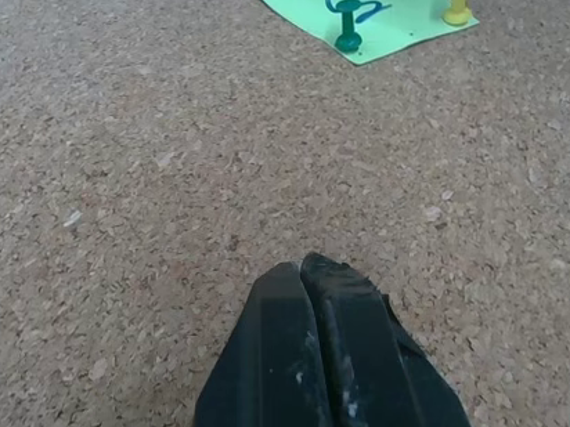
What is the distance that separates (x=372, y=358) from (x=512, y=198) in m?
0.076

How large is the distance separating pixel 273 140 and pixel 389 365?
80 mm

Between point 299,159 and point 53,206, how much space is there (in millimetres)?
57

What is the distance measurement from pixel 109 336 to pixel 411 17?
0.134m

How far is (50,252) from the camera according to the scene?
0.111 m

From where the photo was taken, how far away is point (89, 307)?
10.3cm

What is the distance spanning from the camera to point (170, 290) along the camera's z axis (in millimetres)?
106

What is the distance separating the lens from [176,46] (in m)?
0.160

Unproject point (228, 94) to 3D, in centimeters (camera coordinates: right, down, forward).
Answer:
(-1.5, -3.2, 14.6)

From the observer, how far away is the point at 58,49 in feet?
0.514

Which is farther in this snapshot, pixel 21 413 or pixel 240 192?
pixel 240 192

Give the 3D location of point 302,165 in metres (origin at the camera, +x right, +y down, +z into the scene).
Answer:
(0.004, -0.011, 0.131)

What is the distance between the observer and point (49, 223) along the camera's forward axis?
11.5 cm

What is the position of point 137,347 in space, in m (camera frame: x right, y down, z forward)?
(-0.027, 0.025, 0.098)

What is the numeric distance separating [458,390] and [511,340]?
1.6 centimetres

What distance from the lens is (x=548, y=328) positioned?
0.345 ft

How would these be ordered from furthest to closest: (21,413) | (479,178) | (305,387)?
(479,178), (21,413), (305,387)

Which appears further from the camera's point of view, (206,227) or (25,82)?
(25,82)

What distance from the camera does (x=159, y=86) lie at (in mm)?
147

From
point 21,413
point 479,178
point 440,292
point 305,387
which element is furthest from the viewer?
point 479,178

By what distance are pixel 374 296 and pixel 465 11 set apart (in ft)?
0.410

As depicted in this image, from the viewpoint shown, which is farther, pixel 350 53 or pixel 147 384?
pixel 350 53

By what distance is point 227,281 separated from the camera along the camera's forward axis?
0.108m
